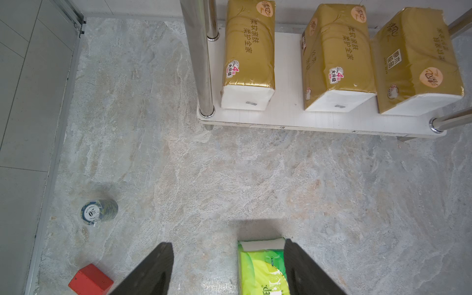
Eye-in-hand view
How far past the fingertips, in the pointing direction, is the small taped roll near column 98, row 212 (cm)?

15.4 centimetres

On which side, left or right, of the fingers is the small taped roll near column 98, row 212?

left

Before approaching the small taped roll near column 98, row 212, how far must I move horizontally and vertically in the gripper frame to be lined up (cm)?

left by 22.9 centimetres, then down by 12.6 centimetres

